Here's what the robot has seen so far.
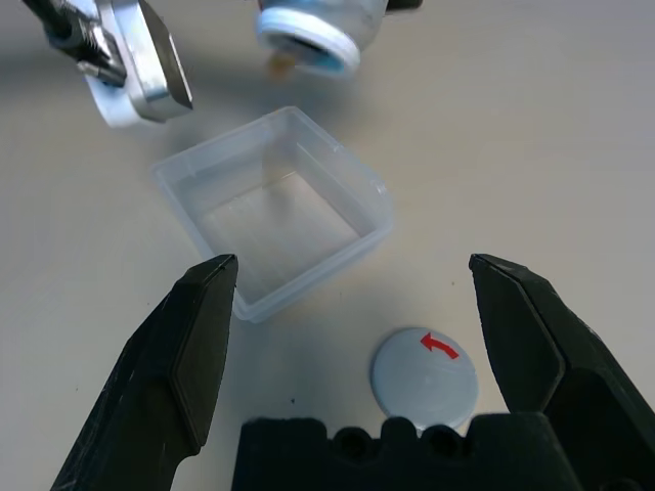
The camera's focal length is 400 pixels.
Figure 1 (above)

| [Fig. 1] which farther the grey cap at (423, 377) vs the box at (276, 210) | box |
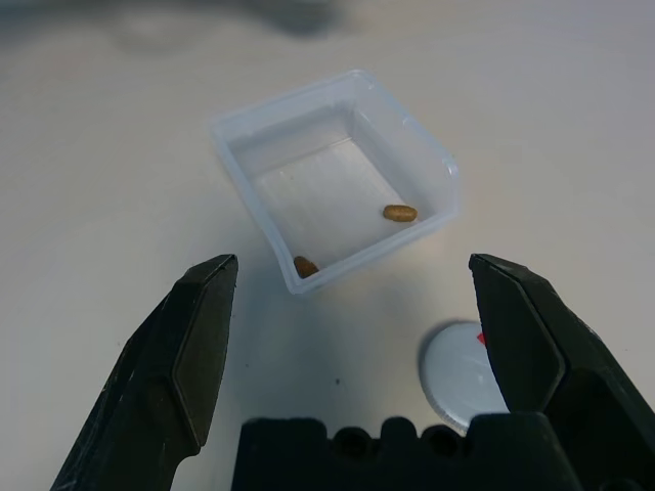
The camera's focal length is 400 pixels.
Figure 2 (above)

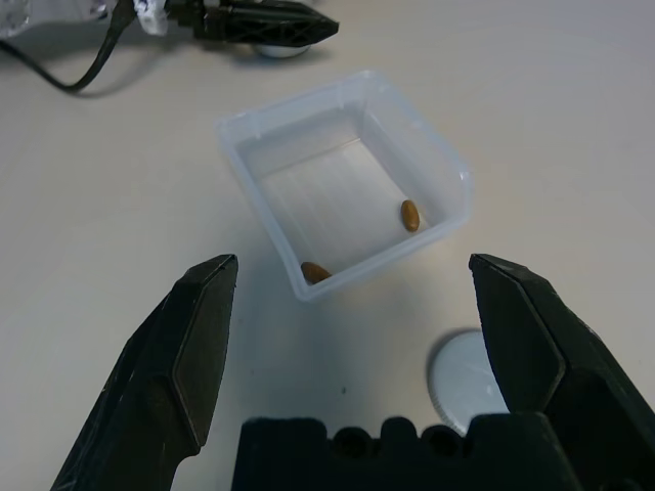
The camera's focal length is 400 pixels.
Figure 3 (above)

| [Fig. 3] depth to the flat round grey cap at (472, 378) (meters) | 0.195 |
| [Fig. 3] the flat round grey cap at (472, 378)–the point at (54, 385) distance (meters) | 0.207 |
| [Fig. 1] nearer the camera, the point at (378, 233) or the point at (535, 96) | point at (378, 233) |
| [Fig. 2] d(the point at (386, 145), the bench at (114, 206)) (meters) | 0.185 |
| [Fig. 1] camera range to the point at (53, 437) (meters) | 0.198 |
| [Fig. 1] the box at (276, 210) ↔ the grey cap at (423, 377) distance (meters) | 0.149 |
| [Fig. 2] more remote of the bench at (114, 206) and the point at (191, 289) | bench at (114, 206) |
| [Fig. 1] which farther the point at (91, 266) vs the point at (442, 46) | point at (442, 46) |
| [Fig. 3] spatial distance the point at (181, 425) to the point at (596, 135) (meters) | 0.330 |
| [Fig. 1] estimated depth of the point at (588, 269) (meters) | 0.249 |
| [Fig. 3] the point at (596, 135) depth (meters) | 0.288 |
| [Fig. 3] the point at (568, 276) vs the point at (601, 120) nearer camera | point at (568, 276) |
